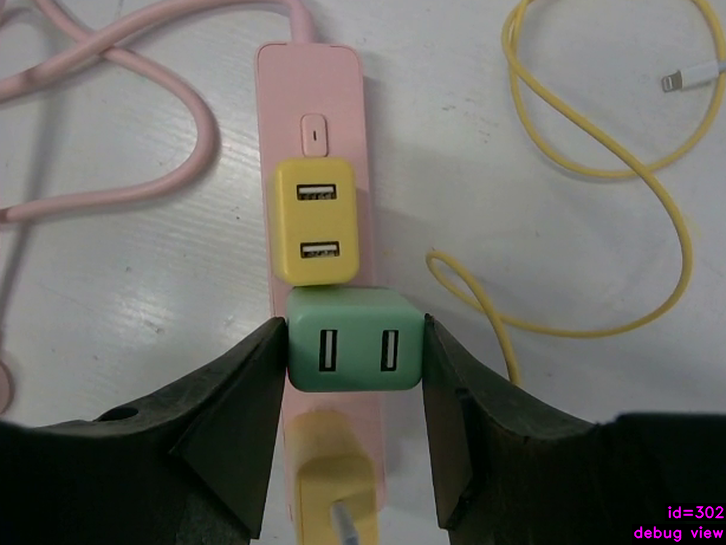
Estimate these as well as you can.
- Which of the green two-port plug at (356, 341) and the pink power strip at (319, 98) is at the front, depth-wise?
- The green two-port plug sits closer.
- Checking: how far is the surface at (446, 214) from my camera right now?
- Somewhere near 21.5 centimeters.
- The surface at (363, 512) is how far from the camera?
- Maybe 15.7 centimeters.
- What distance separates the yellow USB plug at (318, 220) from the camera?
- About 14.9 centimeters.
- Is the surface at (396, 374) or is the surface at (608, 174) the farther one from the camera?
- Probably the surface at (608, 174).
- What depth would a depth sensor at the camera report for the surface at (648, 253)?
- I'd say 21.1 centimeters.
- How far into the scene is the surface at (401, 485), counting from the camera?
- About 22.7 centimeters from the camera.
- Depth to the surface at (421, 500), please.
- Estimated at 22.7 centimeters.
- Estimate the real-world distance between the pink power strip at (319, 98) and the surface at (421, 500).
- 19.2 centimeters
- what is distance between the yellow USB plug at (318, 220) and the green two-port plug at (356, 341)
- Best guess: 4.1 centimeters.
